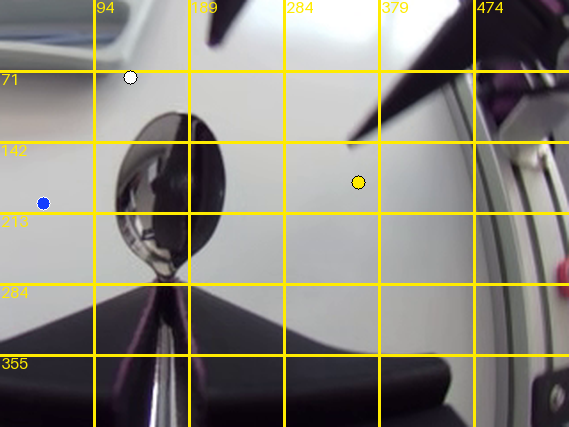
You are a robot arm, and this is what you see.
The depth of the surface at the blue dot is 24 centimeters.
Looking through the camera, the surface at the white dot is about 31 centimeters away.
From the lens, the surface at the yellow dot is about 29 centimeters away.
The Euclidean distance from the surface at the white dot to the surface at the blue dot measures 13 centimeters.
